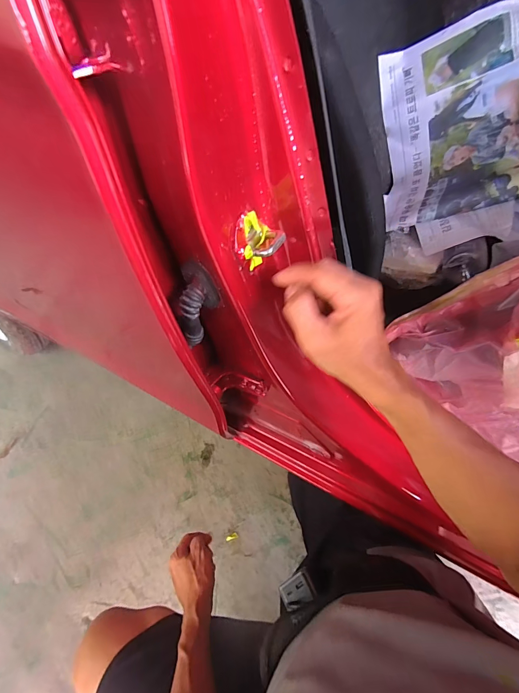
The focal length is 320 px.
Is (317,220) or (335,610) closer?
(317,220)

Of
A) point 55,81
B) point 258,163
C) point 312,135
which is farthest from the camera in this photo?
point 258,163

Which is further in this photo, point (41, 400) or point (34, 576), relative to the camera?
point (41, 400)

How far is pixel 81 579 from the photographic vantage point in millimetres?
765

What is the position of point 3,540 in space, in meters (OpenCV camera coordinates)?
(-0.649, 0.491, 0.810)

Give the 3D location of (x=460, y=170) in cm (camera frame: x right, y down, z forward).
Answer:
(31.9, -27.8, 50.5)

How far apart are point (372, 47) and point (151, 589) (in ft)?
3.725

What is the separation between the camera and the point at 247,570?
29.98 inches

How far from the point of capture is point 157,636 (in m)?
0.504

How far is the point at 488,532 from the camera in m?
0.292

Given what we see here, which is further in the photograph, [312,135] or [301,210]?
[301,210]

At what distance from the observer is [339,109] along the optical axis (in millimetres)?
332

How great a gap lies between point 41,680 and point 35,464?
488mm

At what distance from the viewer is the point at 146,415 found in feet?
3.370

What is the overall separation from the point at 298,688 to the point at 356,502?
0.283 metres

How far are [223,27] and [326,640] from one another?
1.802ft

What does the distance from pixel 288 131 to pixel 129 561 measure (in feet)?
3.052

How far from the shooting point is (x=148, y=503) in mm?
849

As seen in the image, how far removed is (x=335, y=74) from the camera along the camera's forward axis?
32.0cm

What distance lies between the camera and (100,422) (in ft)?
3.321

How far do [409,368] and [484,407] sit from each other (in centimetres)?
9.9

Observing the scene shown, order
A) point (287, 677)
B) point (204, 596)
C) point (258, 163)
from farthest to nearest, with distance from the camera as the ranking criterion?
point (204, 596)
point (287, 677)
point (258, 163)

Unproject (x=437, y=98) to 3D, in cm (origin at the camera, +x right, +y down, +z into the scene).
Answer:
(26.5, -36.9, 47.4)
